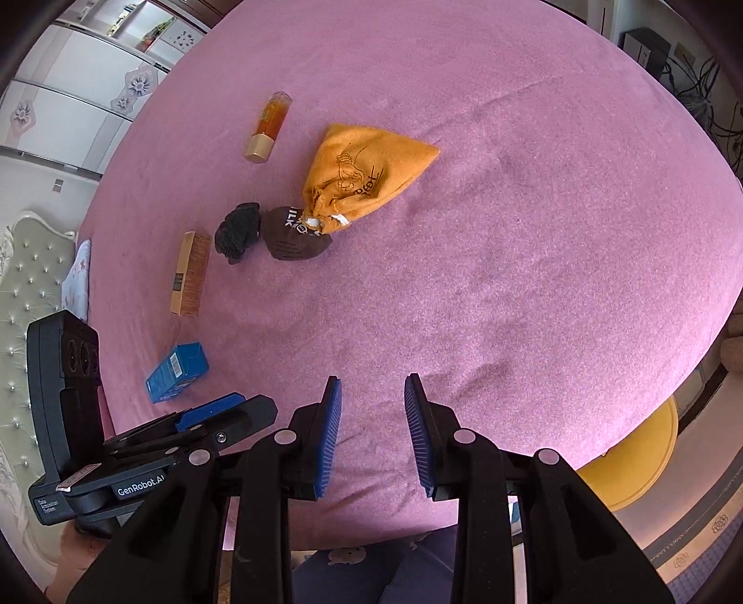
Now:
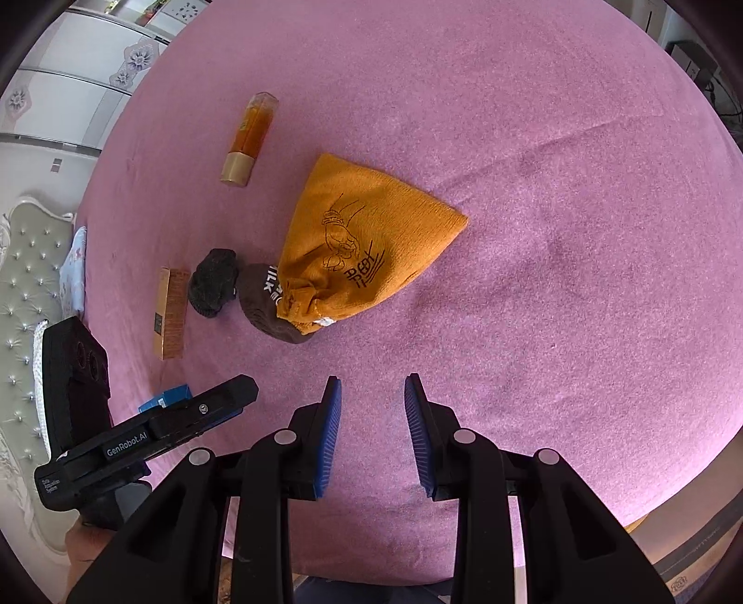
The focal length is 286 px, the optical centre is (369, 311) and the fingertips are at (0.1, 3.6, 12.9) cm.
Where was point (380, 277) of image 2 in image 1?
[381, 183]
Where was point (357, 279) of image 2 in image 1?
[363, 194]
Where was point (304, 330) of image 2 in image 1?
[325, 223]
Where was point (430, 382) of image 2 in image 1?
[428, 268]
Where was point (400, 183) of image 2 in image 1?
[390, 133]
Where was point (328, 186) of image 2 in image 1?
[339, 138]
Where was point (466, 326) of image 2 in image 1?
[448, 219]
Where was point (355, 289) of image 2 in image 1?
[363, 196]
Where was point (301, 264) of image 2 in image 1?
[321, 186]
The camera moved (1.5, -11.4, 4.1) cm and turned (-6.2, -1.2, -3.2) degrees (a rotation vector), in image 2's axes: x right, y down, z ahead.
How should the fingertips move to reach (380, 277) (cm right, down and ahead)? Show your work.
Same point in image 1: (381, 183)
Lens distortion: too large to triangulate
Estimated depth ≈ 17.8 cm
Right of the camera = (x - centre x) * depth / focal length = (380 - 369) * 17.8 / 286 = 0.7 cm
Down from the camera = (y - centre y) * depth / focal length = (277 - 311) * 17.8 / 286 = -2.1 cm
Offset = (right, down, depth) - fingertips = (0.7, -2.1, 17.8) - (0.1, 3.6, 12.9) = (0.6, -5.7, 4.9) cm
Is that point where the fingertips would close? no
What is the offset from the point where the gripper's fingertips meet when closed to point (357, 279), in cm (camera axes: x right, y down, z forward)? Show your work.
Same point in image 1: (363, 194)
Lens distortion: too large to triangulate
Estimated depth ≈ 19.4 cm
Right of the camera = (x - centre x) * depth / focal length = (357 - 369) * 19.4 / 286 = -0.8 cm
Down from the camera = (y - centre y) * depth / focal length = (279 - 311) * 19.4 / 286 = -2.2 cm
Offset = (right, down, depth) - fingertips = (-0.8, -2.2, 19.4) - (0.1, 3.6, 12.9) = (-0.9, -5.8, 6.5) cm
Is that point where the fingertips would close? no
